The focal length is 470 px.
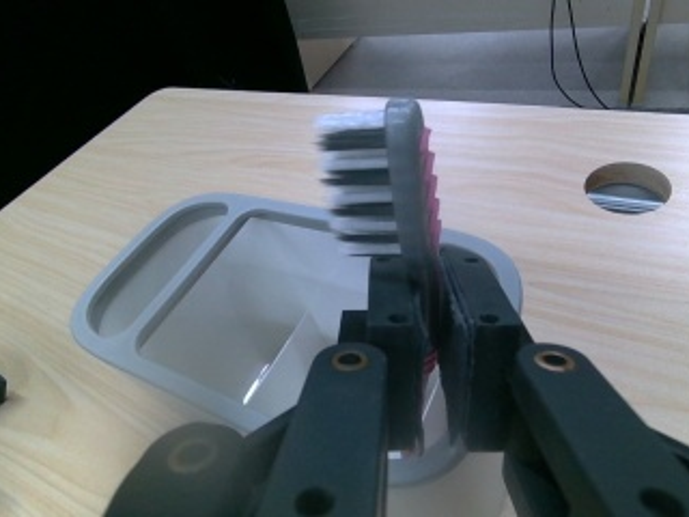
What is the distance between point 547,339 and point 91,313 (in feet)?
0.669

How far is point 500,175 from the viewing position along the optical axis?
322mm

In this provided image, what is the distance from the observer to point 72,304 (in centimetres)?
36.5

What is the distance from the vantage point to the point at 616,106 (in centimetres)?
126.6

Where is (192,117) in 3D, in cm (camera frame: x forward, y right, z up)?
(52.5, -16.4, 15.4)

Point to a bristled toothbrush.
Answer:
[401,184]

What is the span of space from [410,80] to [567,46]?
56.9 cm

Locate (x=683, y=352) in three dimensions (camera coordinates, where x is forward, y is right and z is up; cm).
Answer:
(20.7, 16.0, -4.4)

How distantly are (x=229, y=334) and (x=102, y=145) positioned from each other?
411 millimetres

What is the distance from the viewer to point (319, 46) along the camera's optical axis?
72.84 inches

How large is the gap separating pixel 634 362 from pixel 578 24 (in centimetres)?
126.7

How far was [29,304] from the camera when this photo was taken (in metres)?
0.382

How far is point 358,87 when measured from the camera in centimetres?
176.0

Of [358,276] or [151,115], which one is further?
[151,115]

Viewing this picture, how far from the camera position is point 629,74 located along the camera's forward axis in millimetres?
1210

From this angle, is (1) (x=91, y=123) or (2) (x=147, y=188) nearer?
(2) (x=147, y=188)

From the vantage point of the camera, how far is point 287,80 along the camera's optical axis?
1.520 m
